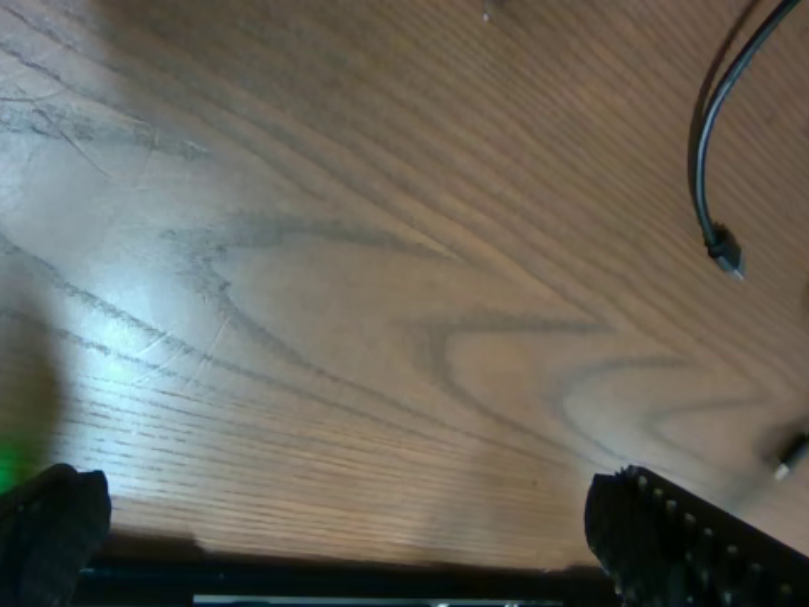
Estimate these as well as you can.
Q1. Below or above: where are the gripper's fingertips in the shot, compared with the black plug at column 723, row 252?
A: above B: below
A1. B

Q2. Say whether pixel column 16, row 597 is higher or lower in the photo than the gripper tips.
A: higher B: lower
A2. B

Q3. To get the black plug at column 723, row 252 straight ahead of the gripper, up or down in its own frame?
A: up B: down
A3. B

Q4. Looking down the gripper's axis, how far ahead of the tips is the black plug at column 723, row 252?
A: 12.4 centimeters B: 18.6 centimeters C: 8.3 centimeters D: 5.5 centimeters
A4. B

